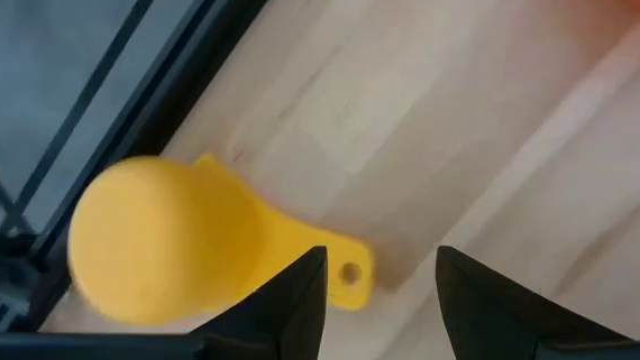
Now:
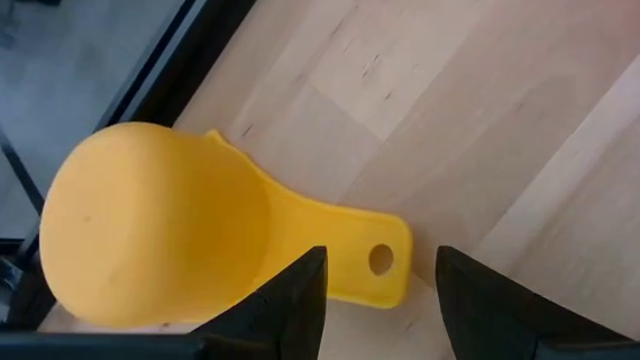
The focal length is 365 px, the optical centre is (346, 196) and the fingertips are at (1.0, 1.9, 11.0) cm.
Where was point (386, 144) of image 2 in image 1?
[356, 178]
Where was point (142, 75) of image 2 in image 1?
[140, 104]
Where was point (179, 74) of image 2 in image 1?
[172, 103]
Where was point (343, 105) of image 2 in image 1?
[319, 142]
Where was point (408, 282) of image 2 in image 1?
[370, 290]
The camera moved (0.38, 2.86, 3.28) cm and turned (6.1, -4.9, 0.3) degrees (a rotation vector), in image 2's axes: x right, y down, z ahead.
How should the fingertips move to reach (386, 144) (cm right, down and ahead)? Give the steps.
Match in image 1: (356, 178)
Lens distortion: small
With the camera's turn undone = (356, 178) rotated by (-6.1, 4.9, -0.3) degrees = (387, 217)
Disparity in y = 217 - 144 = 73 px
Pixels from centre = 217 - 196 = 21 px
Depth = (focal length × move down - pixels from centre × move ahead) / disparity = (365 × 2.86 - 21 × 3.28) / 73 = (1043.9 - 68.88) / 73 = 975.02 / 73 = 13.4 cm
Right of the camera = (x - centre x) × depth / focal length = (386 - 346) × 13.4 / 365 = 1.5 cm
Down from the camera = (y - centre y) × depth / focal length = (144 - 196) × 13.4 / 365 = -1.9 cm
From the fingertips = (right, down, depth) - fingertips = (1.5, -1.9, 13.4) - (1.0, 1.9, 11.0) = (0.5, -3.8, 2.4) cm
If I closed now, would that point be between the fingertips? no
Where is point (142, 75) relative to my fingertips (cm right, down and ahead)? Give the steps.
Match in image 1: (140, 104)
Lens distortion: small
With the camera's turn undone = (140, 104) rotated by (-6.1, 4.9, -0.3) degrees = (183, 148)
Disparity in y = 148 - 75 = 73 px
Pixels from centre = 148 - 196 = -48 px
Depth = (focal length × move down - pixels from centre × move ahead) / disparity = (365 × 2.86 - (-48) × 3.28) / 73 = (1043.9 - (-157.44)) / 73 = 1201.34 / 73 = 16.5 cm
Right of the camera = (x - centre x) × depth / focal length = (142 - 346) × 16.5 / 365 = -9.2 cm
Down from the camera = (y - centre y) × depth / focal length = (75 - 196) × 16.5 / 365 = -5.5 cm
From the fingertips = (right, down, depth) - fingertips = (-9.2, -5.5, 16.5) - (1.0, 1.9, 11.0) = (-10.2, -7.4, 5.5) cm
If I closed now, would that point be between the fingertips? no
